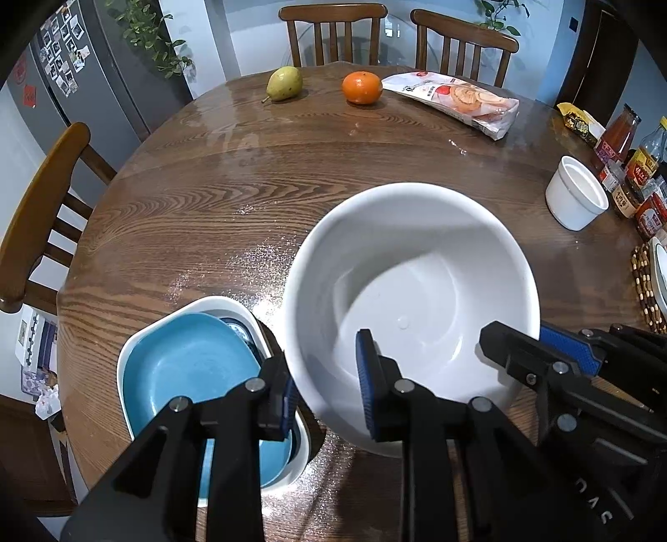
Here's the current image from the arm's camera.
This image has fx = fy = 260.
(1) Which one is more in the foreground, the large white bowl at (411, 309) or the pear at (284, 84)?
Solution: The large white bowl
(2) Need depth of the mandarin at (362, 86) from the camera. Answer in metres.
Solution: 0.293 metres
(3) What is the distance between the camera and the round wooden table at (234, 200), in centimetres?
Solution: 25.1 centimetres
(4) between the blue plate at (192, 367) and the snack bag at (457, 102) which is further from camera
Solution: The snack bag
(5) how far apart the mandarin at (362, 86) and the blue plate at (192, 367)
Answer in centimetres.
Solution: 38.9 centimetres
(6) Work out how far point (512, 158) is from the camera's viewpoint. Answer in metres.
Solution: 0.274 metres
